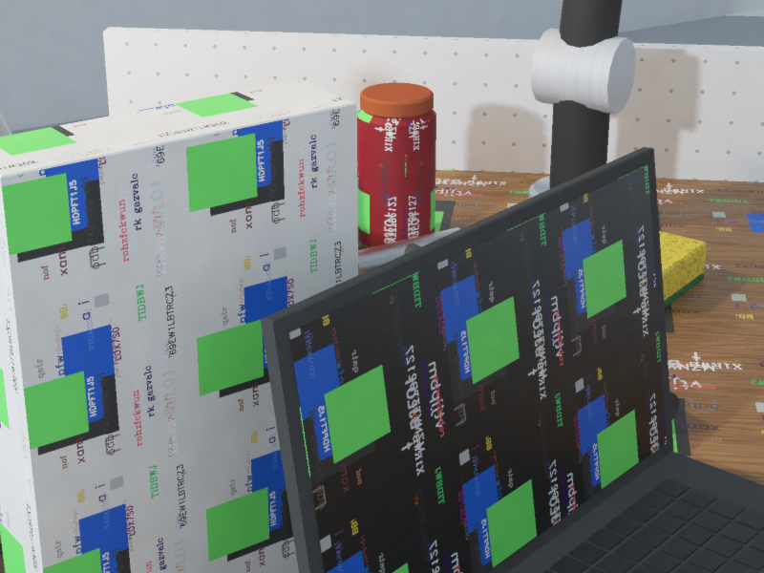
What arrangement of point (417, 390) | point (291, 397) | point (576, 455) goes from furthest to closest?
point (576, 455) → point (417, 390) → point (291, 397)

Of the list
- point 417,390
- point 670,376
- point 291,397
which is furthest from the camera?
point 670,376

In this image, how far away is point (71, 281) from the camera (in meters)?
0.692

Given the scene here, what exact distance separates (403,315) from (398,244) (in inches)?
20.43

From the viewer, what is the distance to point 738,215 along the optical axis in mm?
1411

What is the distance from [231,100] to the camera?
760 millimetres

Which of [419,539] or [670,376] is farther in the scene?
[670,376]

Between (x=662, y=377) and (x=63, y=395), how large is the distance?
1.359 feet

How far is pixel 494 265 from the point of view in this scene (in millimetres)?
809

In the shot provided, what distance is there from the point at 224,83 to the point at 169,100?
6.2 centimetres

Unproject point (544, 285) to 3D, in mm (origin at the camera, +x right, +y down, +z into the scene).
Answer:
(92, -1, 847)

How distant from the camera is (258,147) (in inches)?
28.75

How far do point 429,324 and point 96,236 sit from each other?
0.181 metres

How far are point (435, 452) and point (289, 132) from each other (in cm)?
18.7

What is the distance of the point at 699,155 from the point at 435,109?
0.877 feet

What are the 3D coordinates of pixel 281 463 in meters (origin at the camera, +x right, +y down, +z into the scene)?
(-0.054, 0.096, 0.806)

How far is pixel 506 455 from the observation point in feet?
2.750

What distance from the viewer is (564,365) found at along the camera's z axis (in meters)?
0.872

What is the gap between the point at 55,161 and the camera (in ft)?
2.205

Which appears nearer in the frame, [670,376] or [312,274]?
[312,274]

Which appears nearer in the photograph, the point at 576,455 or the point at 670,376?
the point at 576,455

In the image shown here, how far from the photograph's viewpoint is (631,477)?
0.944m

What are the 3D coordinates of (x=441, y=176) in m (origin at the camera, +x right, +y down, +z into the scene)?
(0.060, -0.112, 1.513)
